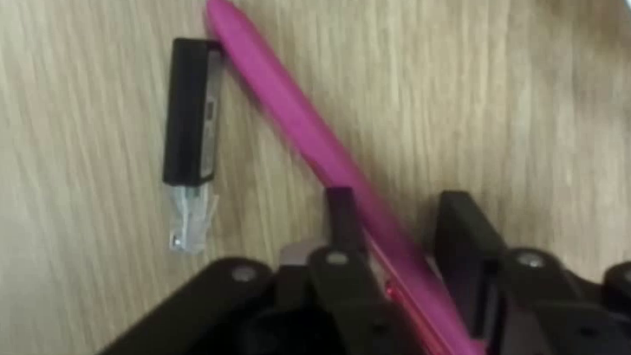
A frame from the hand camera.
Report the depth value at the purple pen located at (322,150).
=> 159 mm
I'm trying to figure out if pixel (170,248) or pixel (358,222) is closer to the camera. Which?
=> pixel (358,222)
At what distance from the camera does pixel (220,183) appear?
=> 178 mm
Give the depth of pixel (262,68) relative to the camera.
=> 159 mm
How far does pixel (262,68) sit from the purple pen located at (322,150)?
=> 25 mm
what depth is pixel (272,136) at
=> 173 mm
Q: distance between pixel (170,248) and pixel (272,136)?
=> 45 mm
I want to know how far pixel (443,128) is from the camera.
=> 167 mm
